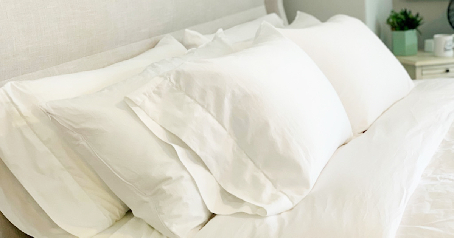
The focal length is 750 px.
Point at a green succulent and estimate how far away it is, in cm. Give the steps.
Position in the image: (404, 20)
Edges: (386, 19), (422, 22)
Span in the image = √((422 - 386)² + (22 - 19)²) = 36 px
Actual span ≈ 17.1 cm
Distance = focal length · actual span / span in the image = 750 · 17.1 / 36 = 356.3 cm
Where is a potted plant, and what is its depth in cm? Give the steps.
Position in the image: (404, 31)
Edges: (403, 9), (406, 54)
Span in the image = √((406 - 403)² + (54 - 9)²) = 45 px
Actual span ≈ 21.8 cm
Distance = focal length · actual span / span in the image = 750 · 21.8 / 45 = 363.3 cm
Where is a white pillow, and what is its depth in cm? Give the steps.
Position in the image: (252, 120)
Edges: (149, 84), (334, 149)
Span in the image = √((334 - 149)² + (149 - 84)²) = 196 px
Actual span ≈ 55.1 cm
Distance = focal length · actual span / span in the image = 750 · 55.1 / 196 = 210.8 cm
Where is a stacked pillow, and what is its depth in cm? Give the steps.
Position in the image: (354, 66)
Edges: (315, 25), (390, 105)
Span in the image = √((390 - 315)² + (105 - 25)²) = 110 px
Actual span ≈ 38.3 cm
Distance = focal length · actual span / span in the image = 750 · 38.3 / 110 = 261.1 cm
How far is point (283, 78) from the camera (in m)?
2.173
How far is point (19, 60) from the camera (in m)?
2.190
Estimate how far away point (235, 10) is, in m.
3.121
